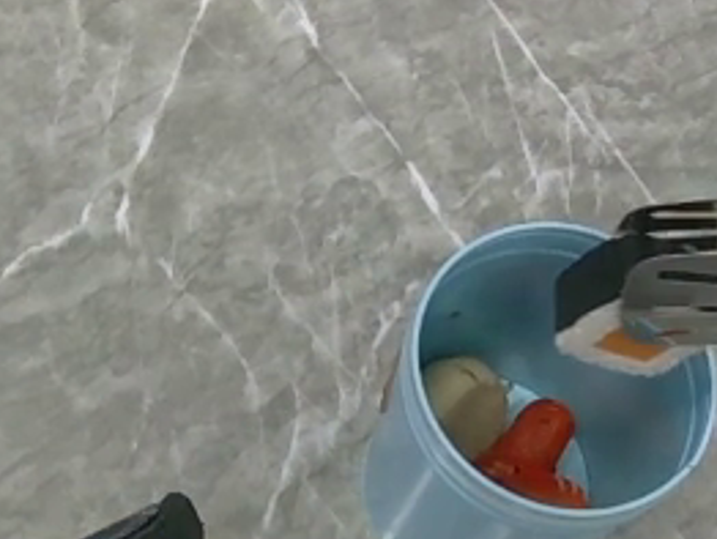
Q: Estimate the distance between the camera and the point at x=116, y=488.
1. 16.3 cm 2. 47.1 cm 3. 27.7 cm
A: 2
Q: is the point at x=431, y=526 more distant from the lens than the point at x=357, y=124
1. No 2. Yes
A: 1
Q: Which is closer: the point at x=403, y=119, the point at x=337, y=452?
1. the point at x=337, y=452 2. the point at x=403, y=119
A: 1
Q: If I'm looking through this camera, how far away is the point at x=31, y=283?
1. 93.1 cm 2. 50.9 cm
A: 2
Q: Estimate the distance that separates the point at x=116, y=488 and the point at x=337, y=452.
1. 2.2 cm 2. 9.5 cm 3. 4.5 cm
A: 2
